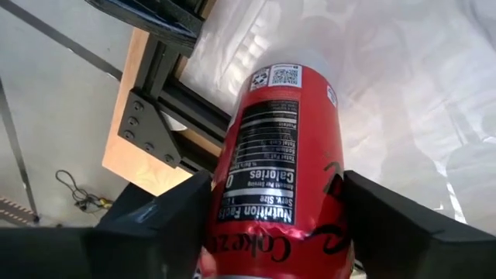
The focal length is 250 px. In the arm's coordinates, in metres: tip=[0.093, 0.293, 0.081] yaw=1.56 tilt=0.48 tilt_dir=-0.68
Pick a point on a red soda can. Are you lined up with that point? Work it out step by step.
Red soda can: pixel (283, 162)
Spot straight below the gripper: (304, 90)
Gap right in the picture ≈ 0.003 m
Gap up in the picture ≈ 0.019 m (measured in the arm's xy plane; from this camera angle, the point appears below the landing spot)
Picture right, in the arm's axes = (cos(yaw), sin(yaw)) = (cos(1.56), sin(1.56)) = (0.011, 1.000)
Picture up, in the arm's axes = (-sin(yaw), cos(yaw)) = (-1.000, 0.011)
Move = gap right · picture right + gap up · picture up = 0.003 · (0.011, 1.000) + 0.019 · (-1.000, 0.011) = (-0.019, 0.003) m
Target = tip + move = (0.093, 0.293) + (-0.019, 0.003) = (0.074, 0.296) m
Length of the move = √((-0.019)² + 0.003²) = 0.019 m
Lined up (within 0.02 m)? 0.019 < 0.02, so yes
